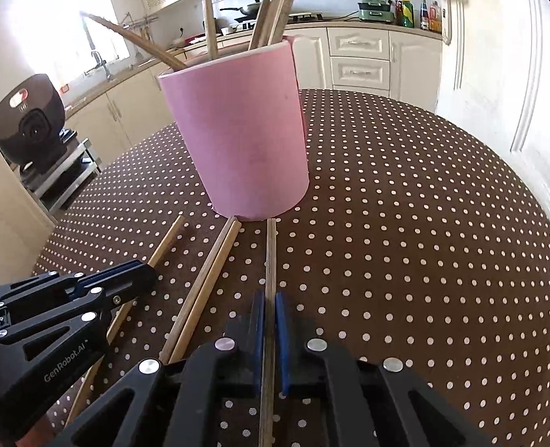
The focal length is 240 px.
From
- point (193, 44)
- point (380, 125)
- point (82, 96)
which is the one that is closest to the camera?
point (380, 125)

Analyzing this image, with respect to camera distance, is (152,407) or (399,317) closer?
(152,407)

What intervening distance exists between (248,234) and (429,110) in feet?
5.763

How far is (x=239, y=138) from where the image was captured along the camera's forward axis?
0.403ft

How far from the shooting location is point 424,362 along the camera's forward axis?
0.089 meters

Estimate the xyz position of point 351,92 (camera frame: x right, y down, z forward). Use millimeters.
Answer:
(114, -196, 316)

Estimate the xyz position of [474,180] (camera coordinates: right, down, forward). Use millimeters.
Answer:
(178, -41, 163)

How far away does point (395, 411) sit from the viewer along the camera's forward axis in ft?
0.149

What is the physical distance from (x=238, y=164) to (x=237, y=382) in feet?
0.362

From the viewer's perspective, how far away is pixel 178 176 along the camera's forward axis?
22.9 cm

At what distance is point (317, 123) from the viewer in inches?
10.09

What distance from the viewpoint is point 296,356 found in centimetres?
7.4

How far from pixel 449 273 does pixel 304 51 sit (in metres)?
1.722

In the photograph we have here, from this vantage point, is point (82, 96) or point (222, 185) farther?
point (82, 96)

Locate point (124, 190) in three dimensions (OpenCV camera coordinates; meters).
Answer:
(-0.167, -0.039, 0.236)

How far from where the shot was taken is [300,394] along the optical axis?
2.45 inches

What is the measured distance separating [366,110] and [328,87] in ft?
4.979

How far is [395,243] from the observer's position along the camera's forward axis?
0.455 ft

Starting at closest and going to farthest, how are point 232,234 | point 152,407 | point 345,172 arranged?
point 152,407
point 232,234
point 345,172

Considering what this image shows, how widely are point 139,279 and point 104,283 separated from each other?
2.2 cm

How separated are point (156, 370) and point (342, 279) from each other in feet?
0.337

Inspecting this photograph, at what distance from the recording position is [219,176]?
0.480ft

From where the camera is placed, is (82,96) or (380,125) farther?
(82,96)
